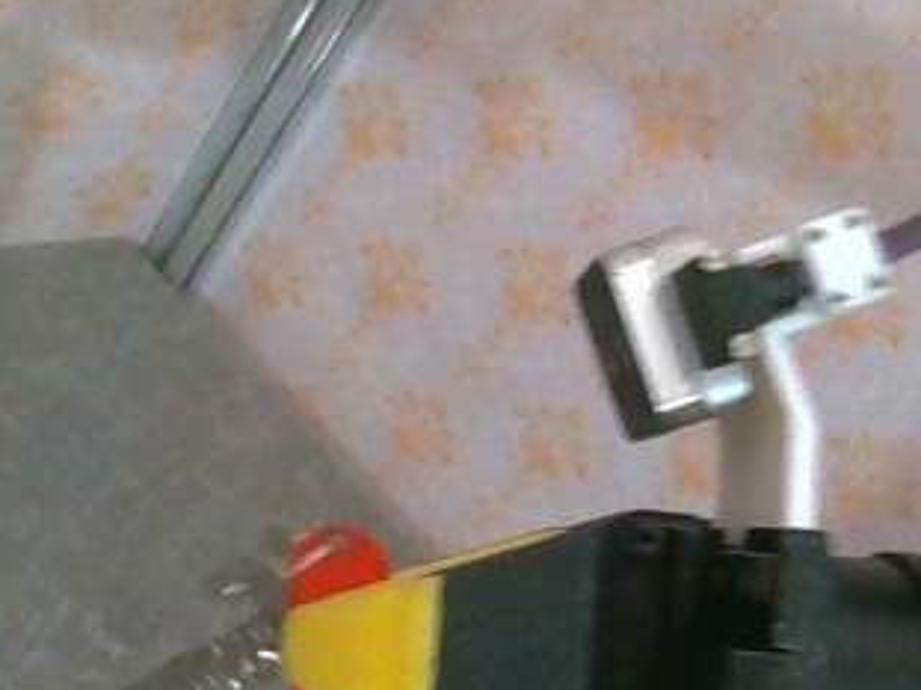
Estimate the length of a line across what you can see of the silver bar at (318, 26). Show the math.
Real size ≈ 4.1 cm
Edge pixels: (284, 5), (347, 45)
Size in the image = √((347 − 284)² + (45 − 5)²) = 75 px
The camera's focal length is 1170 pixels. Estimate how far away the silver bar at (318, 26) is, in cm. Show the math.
Depth = focal length × real size / size in the image = 1170 × 4.1 / 75 = 64.0 cm
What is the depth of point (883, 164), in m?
0.590
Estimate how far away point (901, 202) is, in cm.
59.1
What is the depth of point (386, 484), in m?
0.763
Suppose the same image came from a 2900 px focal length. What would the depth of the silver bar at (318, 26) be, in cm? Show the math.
Depth = focal length × real size / size in the image = 2900 × 4.1 / 75 = 158.5 cm
